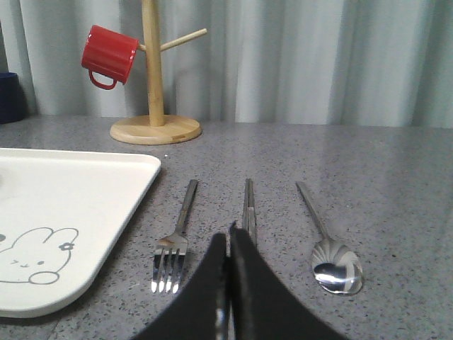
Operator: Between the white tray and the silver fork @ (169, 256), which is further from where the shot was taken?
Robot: The white tray.
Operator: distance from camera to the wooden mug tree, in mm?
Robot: 572 mm.
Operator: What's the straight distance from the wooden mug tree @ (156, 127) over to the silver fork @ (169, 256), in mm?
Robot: 346 mm.
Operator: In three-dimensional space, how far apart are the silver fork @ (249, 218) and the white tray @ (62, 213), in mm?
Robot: 178 mm.
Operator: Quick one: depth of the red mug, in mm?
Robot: 498 mm.
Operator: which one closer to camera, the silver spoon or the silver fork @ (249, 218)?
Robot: The silver spoon.
